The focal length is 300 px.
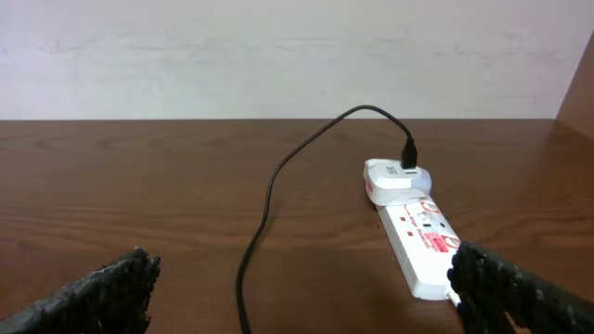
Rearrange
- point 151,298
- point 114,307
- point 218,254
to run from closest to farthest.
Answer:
1. point 114,307
2. point 151,298
3. point 218,254

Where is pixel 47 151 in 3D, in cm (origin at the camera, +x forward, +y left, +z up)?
(50.0, 41.3, 2.3)

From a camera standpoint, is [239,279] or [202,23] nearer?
[239,279]

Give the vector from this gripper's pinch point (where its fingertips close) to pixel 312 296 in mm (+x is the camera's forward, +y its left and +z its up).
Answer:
(178, -17, -84)

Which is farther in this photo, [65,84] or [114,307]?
[65,84]

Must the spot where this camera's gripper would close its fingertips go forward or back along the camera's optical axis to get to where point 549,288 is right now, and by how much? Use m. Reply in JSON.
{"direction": "back", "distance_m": 0.029}

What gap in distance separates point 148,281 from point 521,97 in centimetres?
74.8

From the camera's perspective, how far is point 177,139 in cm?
53.9

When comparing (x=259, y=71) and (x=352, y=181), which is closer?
(x=352, y=181)

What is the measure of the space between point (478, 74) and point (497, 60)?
39 mm

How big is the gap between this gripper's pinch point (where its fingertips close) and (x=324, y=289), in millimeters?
202

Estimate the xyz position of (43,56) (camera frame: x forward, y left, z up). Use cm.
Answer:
(54.6, 46.0, 20.1)

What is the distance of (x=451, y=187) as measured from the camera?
0.42 meters

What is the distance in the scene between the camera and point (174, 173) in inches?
17.58

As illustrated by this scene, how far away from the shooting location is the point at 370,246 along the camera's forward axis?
32.3 cm

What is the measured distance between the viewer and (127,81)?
572mm

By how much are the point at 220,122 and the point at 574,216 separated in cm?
56.9

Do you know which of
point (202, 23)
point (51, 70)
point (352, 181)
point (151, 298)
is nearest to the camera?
point (151, 298)

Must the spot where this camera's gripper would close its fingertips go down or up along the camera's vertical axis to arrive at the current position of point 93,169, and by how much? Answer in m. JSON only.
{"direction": "up", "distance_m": 0.029}

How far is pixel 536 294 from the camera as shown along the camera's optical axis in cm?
6.4

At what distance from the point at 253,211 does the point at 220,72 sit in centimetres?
31.6

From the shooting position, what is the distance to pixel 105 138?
1.775 feet

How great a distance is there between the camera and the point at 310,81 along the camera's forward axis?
1.910ft

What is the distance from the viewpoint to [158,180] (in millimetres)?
429

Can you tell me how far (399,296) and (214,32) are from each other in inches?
19.73

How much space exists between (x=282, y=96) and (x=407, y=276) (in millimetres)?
418

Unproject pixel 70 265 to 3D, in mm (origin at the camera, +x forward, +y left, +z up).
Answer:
(299, 225, -101)
